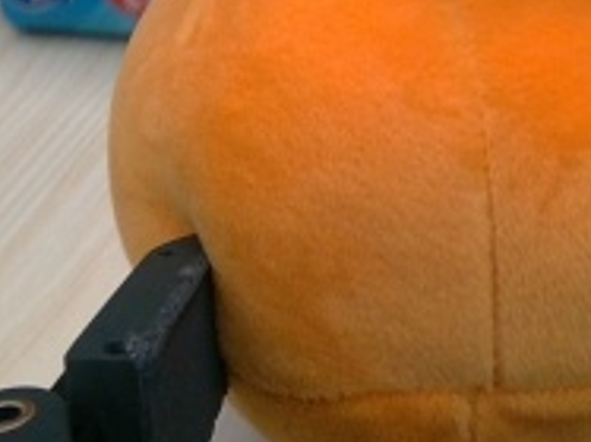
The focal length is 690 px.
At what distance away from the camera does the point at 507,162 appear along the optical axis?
8.4 cm

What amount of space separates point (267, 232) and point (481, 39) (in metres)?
0.035

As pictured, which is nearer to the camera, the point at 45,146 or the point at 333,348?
the point at 333,348

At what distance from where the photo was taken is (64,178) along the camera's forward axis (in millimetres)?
242

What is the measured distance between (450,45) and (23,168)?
0.675 feet

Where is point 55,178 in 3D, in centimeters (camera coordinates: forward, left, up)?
(24.3, 8.1, 1.4)

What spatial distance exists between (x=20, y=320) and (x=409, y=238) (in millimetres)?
164

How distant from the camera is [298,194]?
75 mm

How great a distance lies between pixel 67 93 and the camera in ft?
0.894

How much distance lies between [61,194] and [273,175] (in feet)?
0.583

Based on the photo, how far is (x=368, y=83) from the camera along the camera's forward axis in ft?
0.238

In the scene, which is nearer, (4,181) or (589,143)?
(589,143)

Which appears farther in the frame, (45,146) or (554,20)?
(45,146)

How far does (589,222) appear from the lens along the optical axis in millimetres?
71

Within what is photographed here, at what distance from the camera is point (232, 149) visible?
7.8cm

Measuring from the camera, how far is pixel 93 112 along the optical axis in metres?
0.263

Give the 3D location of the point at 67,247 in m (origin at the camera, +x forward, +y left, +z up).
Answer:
(0.221, 0.070, -0.009)

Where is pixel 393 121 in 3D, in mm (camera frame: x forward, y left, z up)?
(72, -10, 10)

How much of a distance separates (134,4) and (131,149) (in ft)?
0.614

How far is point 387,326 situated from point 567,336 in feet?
0.066

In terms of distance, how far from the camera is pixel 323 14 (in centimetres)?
7.6
